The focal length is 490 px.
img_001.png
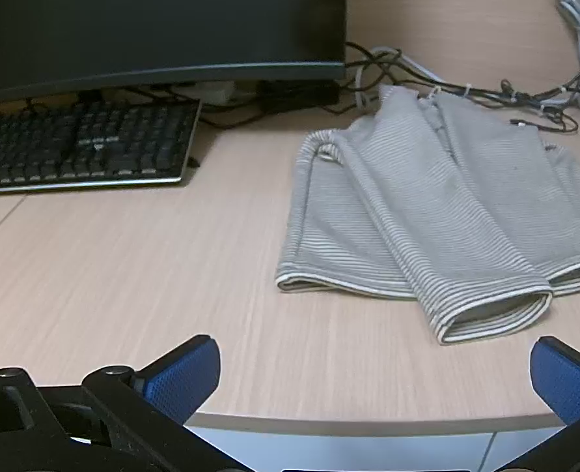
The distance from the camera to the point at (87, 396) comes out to 8.9 cm.
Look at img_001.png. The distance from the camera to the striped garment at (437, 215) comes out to 40.5 cm.
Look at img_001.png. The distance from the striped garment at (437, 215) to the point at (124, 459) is 37.4 cm.
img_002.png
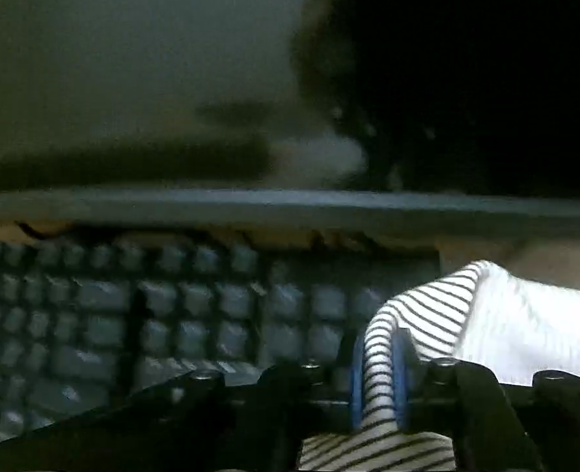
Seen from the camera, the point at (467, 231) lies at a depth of 16.9 cm.
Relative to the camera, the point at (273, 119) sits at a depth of 16.8 cm.
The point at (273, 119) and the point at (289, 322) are 7.4 cm apart.
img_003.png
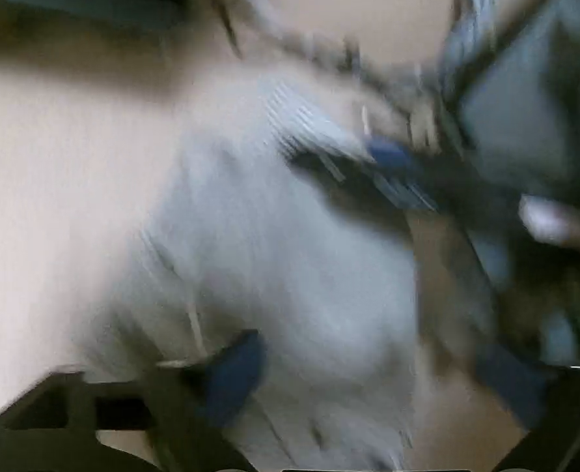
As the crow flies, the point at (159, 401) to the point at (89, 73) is 32.9 cm.
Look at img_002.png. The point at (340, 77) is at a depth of 15.7 cm.
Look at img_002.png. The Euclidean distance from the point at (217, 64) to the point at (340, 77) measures 4.3 cm.
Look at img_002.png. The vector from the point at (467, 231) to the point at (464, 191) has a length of 1.5 cm.
